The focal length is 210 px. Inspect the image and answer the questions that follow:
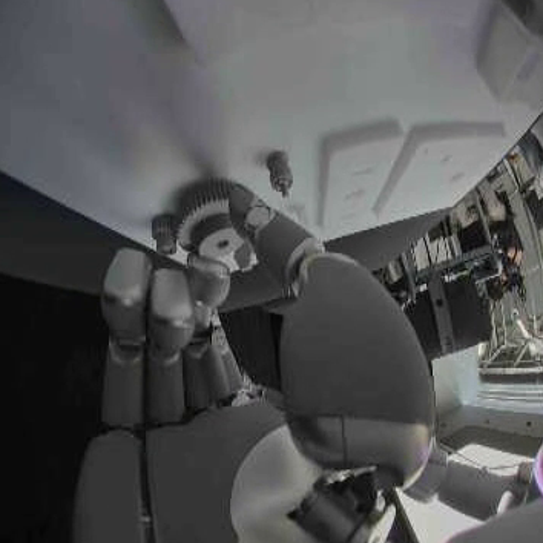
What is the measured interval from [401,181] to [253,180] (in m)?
0.125

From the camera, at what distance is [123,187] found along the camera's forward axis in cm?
9.9

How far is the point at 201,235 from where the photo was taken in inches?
5.11

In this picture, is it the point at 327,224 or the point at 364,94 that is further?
the point at 327,224

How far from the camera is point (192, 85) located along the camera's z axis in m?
0.067

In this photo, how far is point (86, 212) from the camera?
102mm

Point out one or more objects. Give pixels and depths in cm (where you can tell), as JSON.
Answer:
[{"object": "small peg", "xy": [279, 169], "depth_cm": 11.1}, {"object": "board", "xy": [348, 40]}]

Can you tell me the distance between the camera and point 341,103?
0.090 meters

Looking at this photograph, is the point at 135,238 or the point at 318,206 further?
the point at 318,206

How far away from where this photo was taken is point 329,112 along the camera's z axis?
9.4cm

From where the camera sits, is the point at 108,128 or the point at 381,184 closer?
the point at 108,128

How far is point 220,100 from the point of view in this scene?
7.7 centimetres

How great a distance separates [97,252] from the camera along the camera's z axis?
0.512 ft

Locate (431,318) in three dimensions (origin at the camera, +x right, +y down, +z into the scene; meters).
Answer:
(0.889, 0.193, 0.951)

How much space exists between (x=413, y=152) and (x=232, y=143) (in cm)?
12.1

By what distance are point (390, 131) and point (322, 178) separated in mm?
53

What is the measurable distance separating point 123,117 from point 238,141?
0.057 m

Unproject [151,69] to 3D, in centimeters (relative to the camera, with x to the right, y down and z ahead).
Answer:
(-4.2, -6.1, 5.5)
